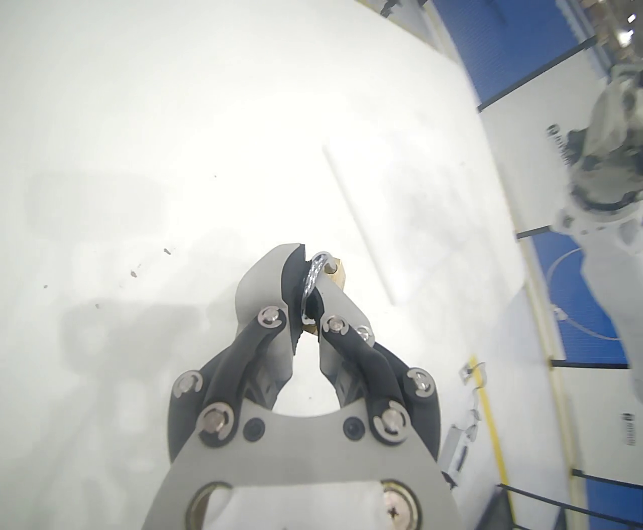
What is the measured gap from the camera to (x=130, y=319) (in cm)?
13.5

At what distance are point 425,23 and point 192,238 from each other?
375.3 cm

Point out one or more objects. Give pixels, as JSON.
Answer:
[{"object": "brass lock", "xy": [338, 274]}]

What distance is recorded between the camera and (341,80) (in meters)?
0.286

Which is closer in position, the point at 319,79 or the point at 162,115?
the point at 162,115

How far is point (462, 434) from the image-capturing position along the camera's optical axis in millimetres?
1263

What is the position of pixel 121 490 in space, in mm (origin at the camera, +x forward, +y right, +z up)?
(117, -104, -123)

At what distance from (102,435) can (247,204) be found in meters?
0.168

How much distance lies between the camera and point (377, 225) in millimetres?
277

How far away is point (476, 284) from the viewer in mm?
419

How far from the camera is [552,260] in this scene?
239.3 centimetres

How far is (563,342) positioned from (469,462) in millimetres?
2203

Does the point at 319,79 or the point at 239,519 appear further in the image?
the point at 319,79

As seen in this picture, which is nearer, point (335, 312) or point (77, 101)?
point (335, 312)

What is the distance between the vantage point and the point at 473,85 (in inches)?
95.10

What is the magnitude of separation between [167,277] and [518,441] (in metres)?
2.852

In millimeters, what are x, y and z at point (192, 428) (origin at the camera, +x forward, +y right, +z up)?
(64, -33, -45)

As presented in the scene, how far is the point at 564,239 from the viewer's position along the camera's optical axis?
225.8 centimetres
